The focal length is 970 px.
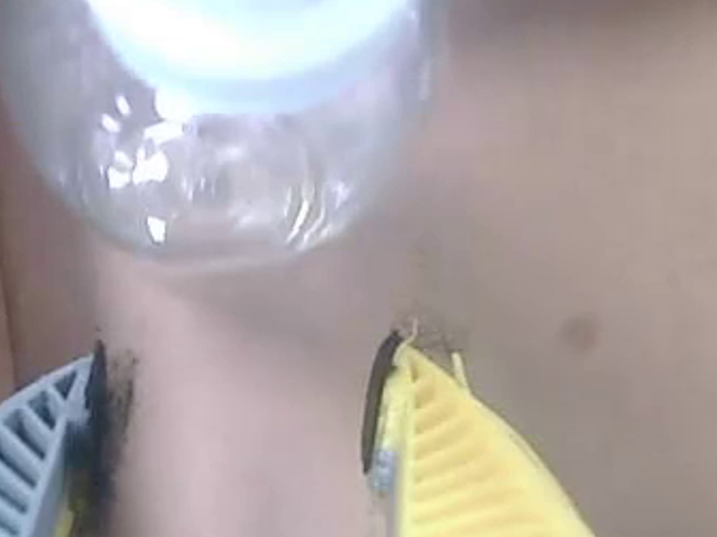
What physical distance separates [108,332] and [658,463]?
10.8 cm

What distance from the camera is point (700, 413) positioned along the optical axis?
0.659 ft

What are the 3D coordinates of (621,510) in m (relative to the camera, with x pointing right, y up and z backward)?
(0.049, -0.046, -0.197)

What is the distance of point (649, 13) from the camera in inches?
8.14

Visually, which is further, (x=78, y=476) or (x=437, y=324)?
(x=437, y=324)

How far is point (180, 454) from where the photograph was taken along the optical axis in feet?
0.603

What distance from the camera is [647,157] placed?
0.203m

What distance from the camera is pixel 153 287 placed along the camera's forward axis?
186 millimetres

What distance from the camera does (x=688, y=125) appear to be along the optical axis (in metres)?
0.205

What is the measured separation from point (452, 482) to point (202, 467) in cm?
7.9

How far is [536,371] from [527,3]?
0.241 ft

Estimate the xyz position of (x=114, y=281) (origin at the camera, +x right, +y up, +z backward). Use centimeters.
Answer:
(-4.7, -0.3, -18.5)

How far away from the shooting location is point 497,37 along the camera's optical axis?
0.659 ft

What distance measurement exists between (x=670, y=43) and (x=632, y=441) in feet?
0.260

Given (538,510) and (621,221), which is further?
(621,221)

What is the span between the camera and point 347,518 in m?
0.188
